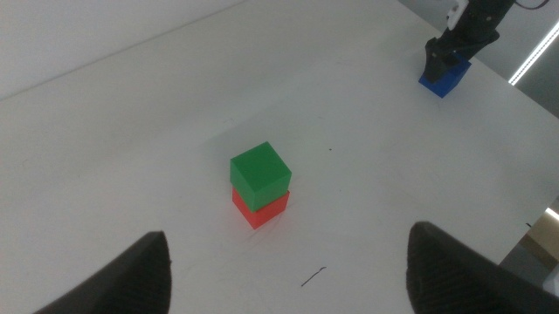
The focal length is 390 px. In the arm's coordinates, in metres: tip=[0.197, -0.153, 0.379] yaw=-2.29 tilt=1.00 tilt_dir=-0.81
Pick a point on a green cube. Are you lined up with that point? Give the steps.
Green cube: at (260, 174)
Where the gripper would land if lowered vertically: below the image
Offset right in the image ≈ 0.006 m
Offset up in the image ≈ 0.198 m
Image right, in the arm's axes = (cos(yaw), sin(yaw)) = (cos(-2.29), sin(-2.29)) = (-0.659, -0.752)
Image up, in the arm's axes = (-sin(yaw), cos(yaw)) = (0.752, -0.659)
Move = offset right × image right + offset up × image up = 0.006 × (-0.659, -0.752) + 0.198 × (0.752, -0.659) = (0.145, -0.135) m
Target = tip + move = (0.197, -0.153) + (0.145, -0.135) = (0.342, -0.288) m
Length of the move = √(0.145² + (-0.135)²) = 0.198 m
Lined up (within 0.02 m)? 0.198 ≥ 0.02, so no
